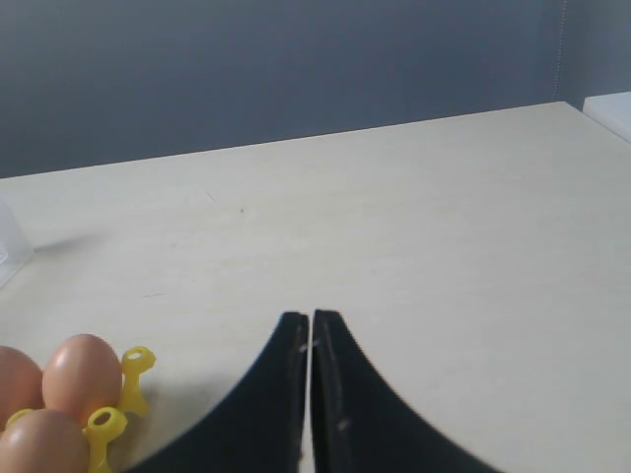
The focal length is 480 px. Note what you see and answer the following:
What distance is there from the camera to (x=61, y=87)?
799 millimetres

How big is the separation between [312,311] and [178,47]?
542 mm

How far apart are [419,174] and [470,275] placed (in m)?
0.166

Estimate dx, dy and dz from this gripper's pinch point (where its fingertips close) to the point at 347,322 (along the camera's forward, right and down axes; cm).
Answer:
(23.7, 2.5, 4.6)

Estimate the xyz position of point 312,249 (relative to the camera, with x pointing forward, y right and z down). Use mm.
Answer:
(435, -2, 30)

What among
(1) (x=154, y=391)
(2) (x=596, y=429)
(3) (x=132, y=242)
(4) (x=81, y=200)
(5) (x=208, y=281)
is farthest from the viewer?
(4) (x=81, y=200)

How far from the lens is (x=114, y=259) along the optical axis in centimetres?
46.4

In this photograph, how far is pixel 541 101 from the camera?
2.476ft

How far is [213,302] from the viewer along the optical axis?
0.395 meters

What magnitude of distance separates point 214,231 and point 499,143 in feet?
1.084

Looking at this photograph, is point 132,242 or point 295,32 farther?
point 295,32

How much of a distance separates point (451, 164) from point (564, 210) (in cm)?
13.1

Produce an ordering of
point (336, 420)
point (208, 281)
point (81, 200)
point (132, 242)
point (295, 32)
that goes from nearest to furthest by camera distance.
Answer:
1. point (336, 420)
2. point (208, 281)
3. point (132, 242)
4. point (81, 200)
5. point (295, 32)

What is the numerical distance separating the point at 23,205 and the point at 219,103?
33.3 centimetres

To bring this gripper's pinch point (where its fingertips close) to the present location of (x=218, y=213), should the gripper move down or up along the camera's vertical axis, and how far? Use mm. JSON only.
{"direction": "up", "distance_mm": 35}

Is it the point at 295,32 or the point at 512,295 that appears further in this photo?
the point at 295,32

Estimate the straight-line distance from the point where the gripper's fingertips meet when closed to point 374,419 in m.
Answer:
0.048

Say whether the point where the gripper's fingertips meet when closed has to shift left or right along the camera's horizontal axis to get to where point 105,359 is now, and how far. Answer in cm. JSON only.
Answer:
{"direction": "left", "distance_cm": 12.2}

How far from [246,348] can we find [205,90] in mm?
541

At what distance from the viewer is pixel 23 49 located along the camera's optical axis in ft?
2.528

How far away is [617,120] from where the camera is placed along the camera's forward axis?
550 mm

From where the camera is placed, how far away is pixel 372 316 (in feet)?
1.179

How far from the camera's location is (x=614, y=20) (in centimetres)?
62.2

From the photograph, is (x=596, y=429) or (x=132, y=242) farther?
(x=132, y=242)

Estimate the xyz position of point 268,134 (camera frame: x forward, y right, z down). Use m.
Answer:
(0.824, -0.078, -0.139)

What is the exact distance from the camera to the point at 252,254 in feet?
1.447

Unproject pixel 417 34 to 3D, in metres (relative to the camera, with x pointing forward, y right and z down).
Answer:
(0.719, 0.151, -0.267)
